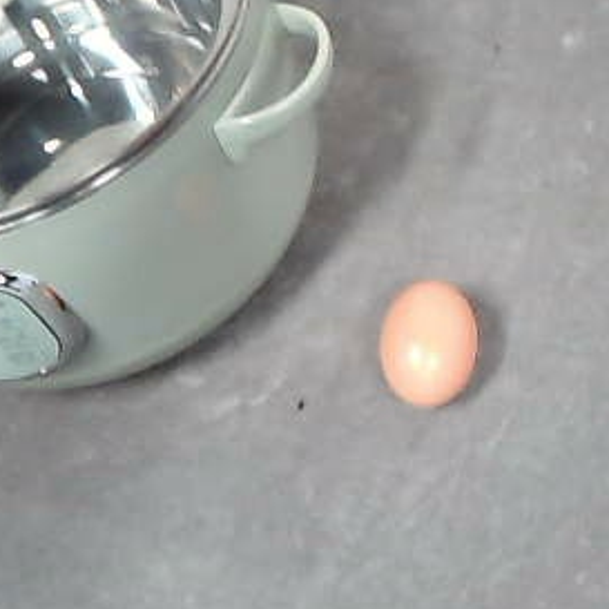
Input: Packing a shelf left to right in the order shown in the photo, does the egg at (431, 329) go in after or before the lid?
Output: after
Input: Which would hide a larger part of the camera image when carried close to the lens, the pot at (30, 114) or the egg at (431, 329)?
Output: the pot
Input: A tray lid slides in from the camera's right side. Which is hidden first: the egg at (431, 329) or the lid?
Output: the egg
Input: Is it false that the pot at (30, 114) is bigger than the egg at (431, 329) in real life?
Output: no
